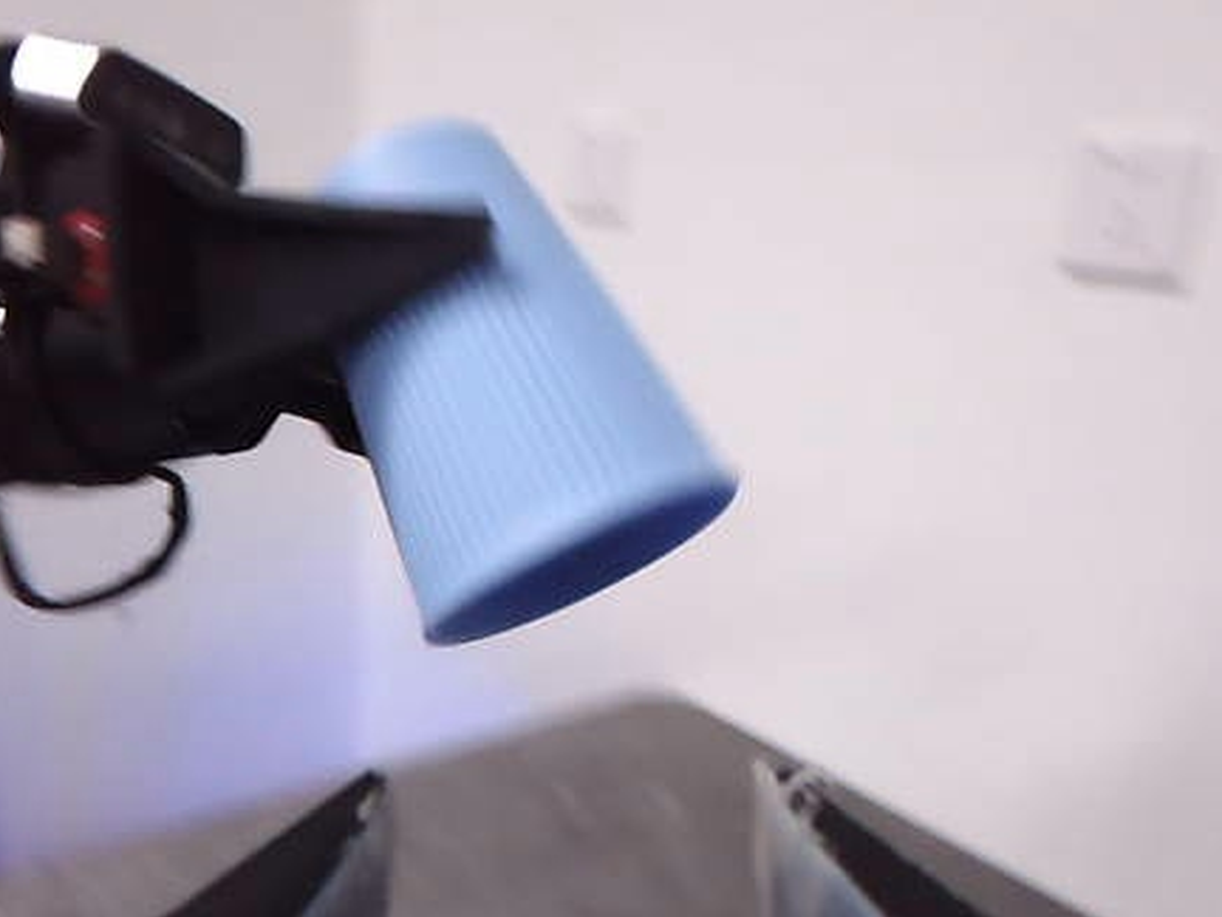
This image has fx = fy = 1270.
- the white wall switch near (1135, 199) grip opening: 8 centimeters
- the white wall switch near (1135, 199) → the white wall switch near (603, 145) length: 49 centimeters
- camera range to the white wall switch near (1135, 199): 78 centimeters
